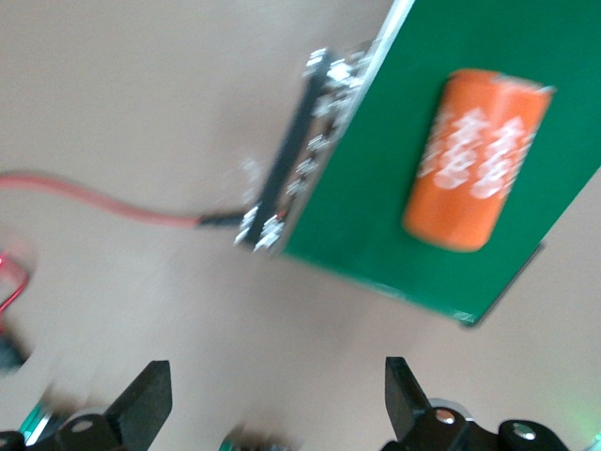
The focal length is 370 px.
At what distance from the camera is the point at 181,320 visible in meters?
0.32

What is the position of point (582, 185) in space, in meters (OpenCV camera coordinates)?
(0.164, -0.026, 0.211)

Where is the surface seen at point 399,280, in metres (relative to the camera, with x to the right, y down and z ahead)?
(0.063, 0.034, 0.240)

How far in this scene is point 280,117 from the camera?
25.8cm

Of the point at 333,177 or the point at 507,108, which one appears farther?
the point at 333,177

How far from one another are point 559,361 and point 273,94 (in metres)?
0.39

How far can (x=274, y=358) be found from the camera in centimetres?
34.8

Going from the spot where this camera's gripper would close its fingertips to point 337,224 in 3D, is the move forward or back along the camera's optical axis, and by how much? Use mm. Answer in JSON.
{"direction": "forward", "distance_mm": 57}

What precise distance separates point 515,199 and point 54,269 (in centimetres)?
34.4

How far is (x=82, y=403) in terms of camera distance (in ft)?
1.17

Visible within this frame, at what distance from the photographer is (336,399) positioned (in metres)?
0.38

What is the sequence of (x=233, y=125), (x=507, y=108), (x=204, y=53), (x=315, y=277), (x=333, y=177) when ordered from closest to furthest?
1. (x=507, y=108)
2. (x=333, y=177)
3. (x=204, y=53)
4. (x=233, y=125)
5. (x=315, y=277)

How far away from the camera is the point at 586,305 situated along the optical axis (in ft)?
1.13

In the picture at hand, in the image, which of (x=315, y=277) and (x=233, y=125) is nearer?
(x=233, y=125)

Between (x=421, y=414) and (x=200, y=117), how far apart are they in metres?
0.23

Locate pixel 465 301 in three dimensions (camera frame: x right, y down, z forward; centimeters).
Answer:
(11.0, 4.9, 24.7)

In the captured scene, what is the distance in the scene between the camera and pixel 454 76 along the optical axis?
187mm

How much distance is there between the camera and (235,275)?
0.31m

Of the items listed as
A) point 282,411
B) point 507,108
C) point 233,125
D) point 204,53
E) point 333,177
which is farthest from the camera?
point 282,411

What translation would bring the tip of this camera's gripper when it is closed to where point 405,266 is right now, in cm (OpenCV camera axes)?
(7.6, -3.9, 7.1)

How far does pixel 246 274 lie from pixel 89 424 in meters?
0.21

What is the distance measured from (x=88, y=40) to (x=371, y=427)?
1.414ft

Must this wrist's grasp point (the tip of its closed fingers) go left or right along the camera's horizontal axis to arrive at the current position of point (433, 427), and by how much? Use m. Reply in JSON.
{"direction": "right", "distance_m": 0.046}

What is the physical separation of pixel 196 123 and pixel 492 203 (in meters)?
0.20

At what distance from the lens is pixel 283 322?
0.33 meters

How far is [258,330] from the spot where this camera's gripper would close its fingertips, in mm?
175

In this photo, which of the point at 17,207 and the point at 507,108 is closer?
the point at 507,108
